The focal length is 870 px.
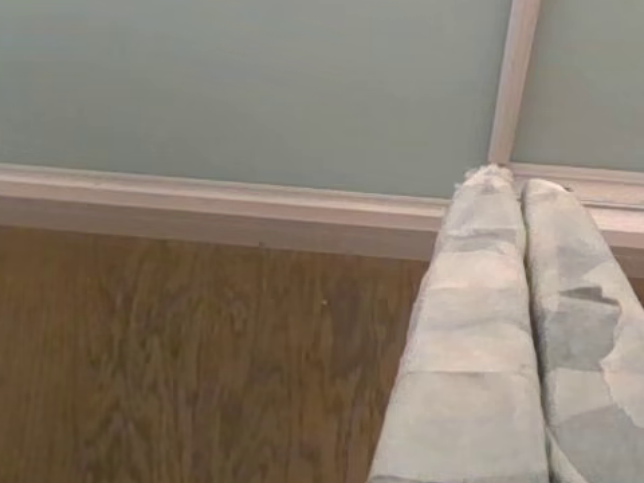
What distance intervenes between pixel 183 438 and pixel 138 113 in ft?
0.83

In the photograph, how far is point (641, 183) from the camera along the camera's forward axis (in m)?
0.68

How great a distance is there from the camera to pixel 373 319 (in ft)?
2.36

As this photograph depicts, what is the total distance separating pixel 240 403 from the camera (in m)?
0.70

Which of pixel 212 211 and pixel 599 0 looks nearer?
pixel 599 0

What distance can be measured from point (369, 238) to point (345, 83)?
16.5 cm

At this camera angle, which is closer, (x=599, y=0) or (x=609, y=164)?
(x=599, y=0)

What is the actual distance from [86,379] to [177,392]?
7.6cm

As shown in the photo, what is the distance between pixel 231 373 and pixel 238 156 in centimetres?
17.5

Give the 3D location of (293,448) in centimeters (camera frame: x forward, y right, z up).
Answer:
(68.1, -2.0, -16.1)

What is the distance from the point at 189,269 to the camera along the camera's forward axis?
2.484ft

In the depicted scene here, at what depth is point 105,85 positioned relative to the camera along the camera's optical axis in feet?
2.13

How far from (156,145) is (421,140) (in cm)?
21.4

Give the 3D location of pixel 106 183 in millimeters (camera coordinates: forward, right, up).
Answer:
(774, -180, 50)

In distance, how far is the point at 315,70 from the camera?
23.87 inches

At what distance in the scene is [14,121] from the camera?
2.353 ft

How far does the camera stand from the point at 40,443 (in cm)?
70.6

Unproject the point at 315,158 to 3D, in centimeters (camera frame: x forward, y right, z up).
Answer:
(70.5, -0.2, 6.6)

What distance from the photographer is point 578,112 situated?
1.998 feet

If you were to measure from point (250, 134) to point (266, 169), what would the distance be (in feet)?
0.17
